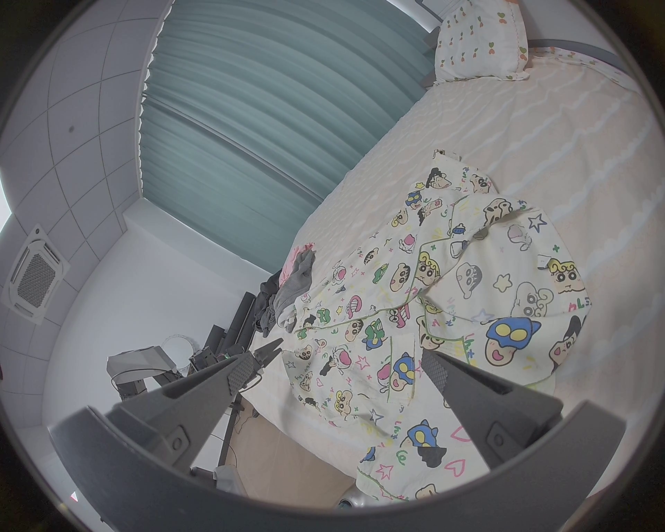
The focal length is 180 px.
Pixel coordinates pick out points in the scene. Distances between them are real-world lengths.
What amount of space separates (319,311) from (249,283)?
2589 millimetres

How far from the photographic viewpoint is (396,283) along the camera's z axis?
0.301 metres

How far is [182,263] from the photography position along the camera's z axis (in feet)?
7.192

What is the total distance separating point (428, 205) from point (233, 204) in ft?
7.345

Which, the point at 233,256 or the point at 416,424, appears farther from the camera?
the point at 233,256

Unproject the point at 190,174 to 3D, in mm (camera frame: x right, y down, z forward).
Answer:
(-1699, -1099, 1640)

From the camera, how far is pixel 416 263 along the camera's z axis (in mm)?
255

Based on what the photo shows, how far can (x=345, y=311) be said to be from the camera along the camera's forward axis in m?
0.385

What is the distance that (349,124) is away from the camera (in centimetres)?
118.6

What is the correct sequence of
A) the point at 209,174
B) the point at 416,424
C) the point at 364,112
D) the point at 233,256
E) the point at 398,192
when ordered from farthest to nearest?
the point at 233,256
the point at 209,174
the point at 364,112
the point at 398,192
the point at 416,424

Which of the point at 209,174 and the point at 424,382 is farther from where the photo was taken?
the point at 209,174

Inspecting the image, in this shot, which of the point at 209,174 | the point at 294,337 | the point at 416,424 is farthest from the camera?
the point at 209,174

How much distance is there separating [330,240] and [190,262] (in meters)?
2.613

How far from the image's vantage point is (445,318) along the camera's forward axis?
19.2cm

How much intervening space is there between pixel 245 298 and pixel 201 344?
925 mm

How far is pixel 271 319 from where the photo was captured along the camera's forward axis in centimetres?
83.9

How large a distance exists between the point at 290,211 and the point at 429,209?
1.826 m

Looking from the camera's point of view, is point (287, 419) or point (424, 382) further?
point (287, 419)

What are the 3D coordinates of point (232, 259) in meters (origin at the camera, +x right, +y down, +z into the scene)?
(-1.605, -0.116, 2.641)

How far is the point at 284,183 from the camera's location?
1673 mm

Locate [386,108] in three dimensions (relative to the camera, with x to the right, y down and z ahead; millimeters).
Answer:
(407, -1189, 1047)

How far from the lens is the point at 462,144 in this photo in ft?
0.987

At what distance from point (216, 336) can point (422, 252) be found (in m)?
2.609
